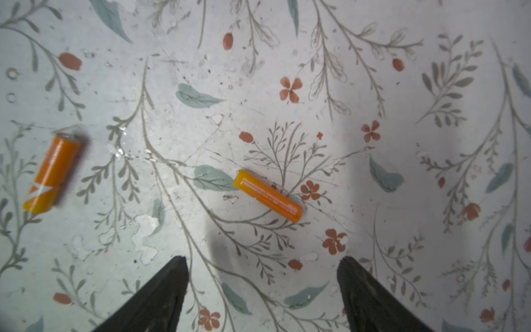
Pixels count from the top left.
**Question:** Measure how far the slim orange cylindrical battery near column 247, row 183 is from the gripper's fingertips. No need to be exact. Don't use digits.
**Answer:** four centimetres

